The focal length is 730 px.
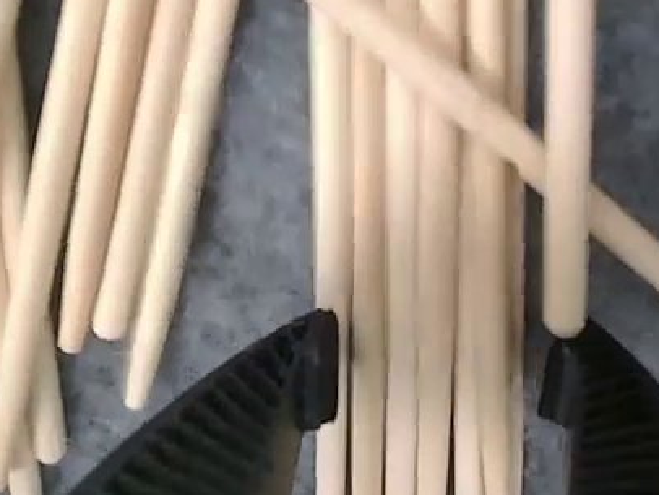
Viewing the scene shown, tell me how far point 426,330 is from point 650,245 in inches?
1.48

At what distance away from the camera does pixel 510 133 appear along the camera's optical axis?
0.10 meters

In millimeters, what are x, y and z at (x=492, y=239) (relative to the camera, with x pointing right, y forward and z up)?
(25, 110, 1)

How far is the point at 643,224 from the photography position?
0.378 ft

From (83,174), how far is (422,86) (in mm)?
52

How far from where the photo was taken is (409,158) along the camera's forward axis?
10.8 centimetres

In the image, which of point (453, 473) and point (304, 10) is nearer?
point (304, 10)

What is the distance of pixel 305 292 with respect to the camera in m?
0.12

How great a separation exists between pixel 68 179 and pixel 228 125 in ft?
0.08

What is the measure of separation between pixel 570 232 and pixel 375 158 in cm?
3.1

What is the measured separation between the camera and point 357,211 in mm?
113

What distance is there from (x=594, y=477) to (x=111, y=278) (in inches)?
3.04

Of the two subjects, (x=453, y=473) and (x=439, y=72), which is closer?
(x=439, y=72)

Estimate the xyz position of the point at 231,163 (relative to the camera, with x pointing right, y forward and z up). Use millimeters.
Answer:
(-15, 116, 13)

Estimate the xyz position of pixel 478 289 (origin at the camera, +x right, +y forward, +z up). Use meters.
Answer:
(0.023, 0.114, -0.007)

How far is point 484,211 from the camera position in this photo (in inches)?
4.24

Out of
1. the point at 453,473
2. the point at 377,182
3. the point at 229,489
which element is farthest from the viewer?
the point at 453,473

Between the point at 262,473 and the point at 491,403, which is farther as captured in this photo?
the point at 491,403

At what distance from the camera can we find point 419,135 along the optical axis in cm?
10.6

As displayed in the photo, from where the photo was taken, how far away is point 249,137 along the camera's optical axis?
11.4 cm

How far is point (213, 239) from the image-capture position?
122 mm

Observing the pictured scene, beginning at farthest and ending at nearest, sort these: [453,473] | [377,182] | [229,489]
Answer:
[453,473] > [377,182] > [229,489]
